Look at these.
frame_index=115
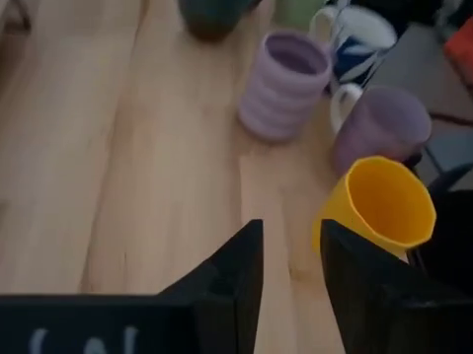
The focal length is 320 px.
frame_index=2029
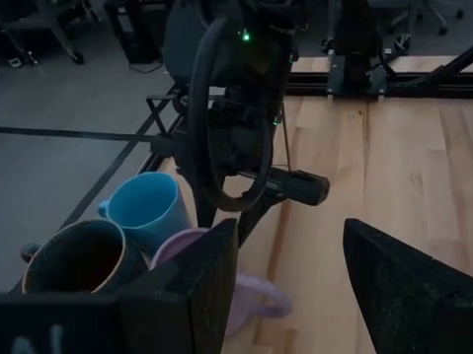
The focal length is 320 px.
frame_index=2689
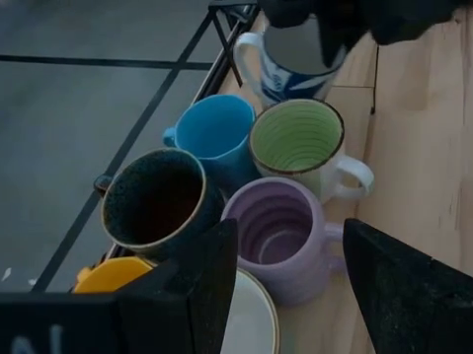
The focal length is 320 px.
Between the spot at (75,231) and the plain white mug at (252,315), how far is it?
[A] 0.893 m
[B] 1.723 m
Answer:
B
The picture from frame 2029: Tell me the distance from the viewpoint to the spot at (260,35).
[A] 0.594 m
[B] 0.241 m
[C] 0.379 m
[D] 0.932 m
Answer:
B
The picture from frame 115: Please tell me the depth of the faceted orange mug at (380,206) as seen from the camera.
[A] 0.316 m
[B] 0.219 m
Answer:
A
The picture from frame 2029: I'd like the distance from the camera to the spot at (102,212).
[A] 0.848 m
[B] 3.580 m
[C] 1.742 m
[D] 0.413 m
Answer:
D
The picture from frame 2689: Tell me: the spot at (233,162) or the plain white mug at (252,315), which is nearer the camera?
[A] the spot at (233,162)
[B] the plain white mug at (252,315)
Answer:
B
